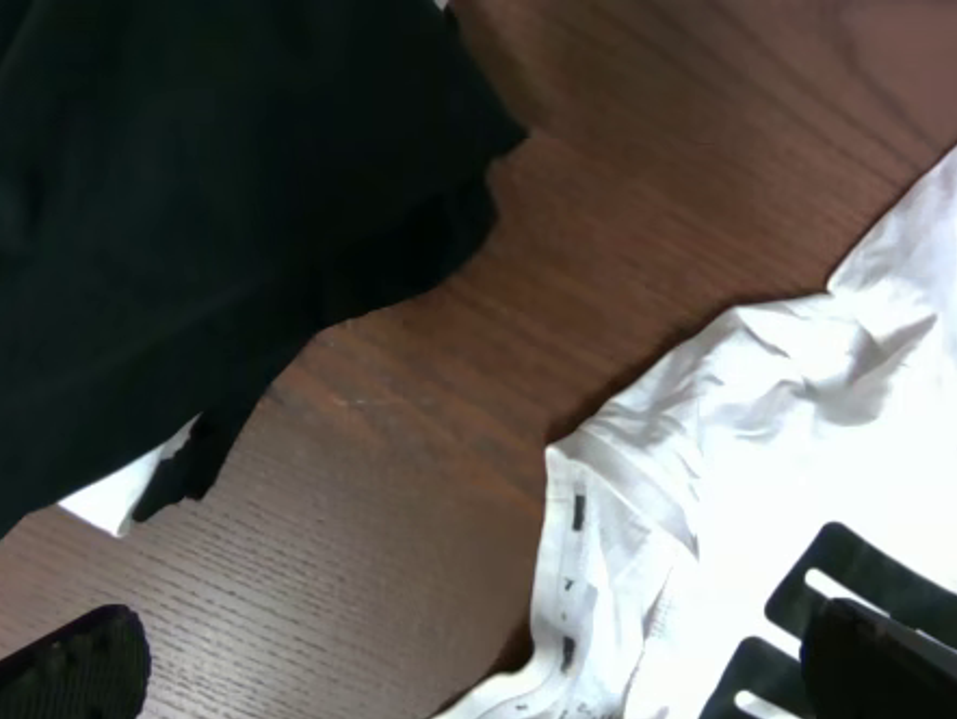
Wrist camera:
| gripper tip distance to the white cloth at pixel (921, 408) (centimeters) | 28 |
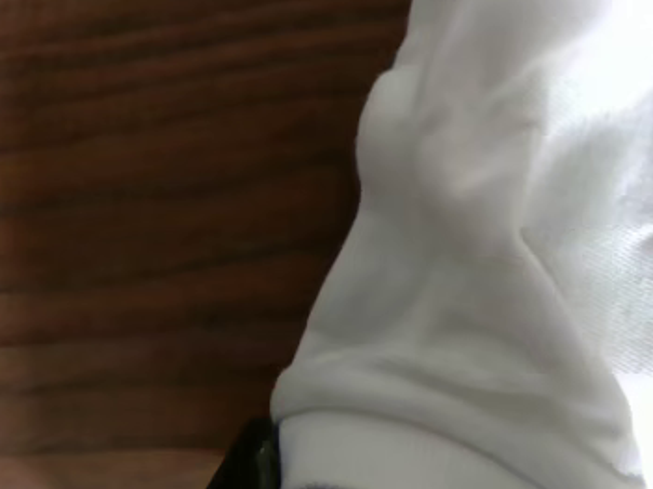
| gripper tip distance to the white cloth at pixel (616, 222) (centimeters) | 6 |
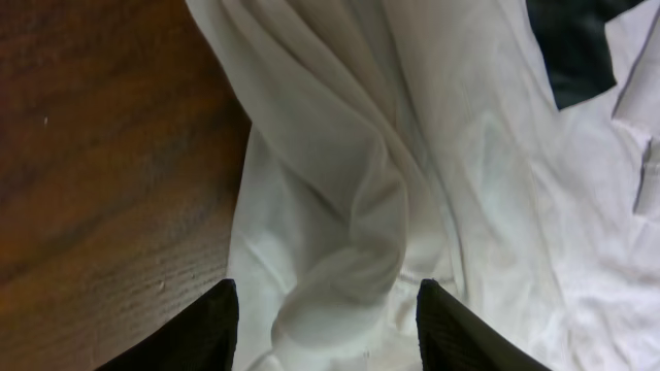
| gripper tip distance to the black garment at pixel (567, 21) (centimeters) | 12 |
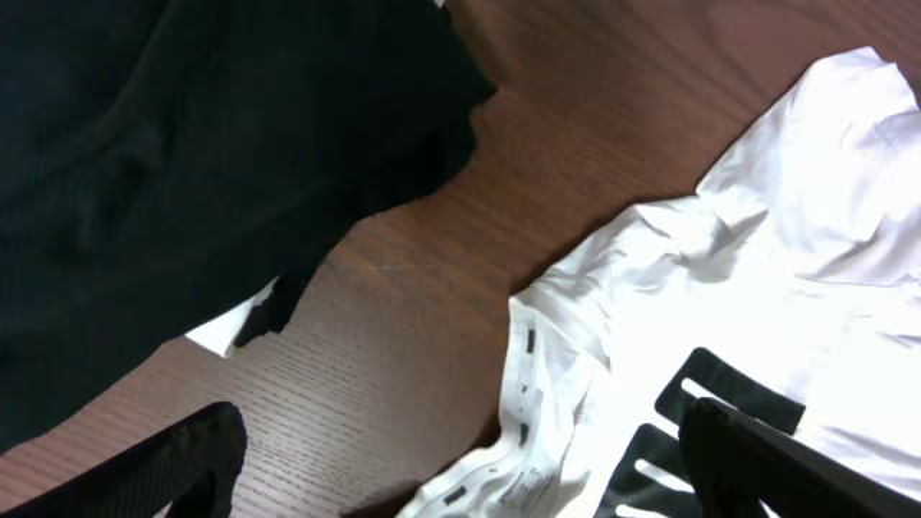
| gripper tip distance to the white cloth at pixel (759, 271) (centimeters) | 28 |
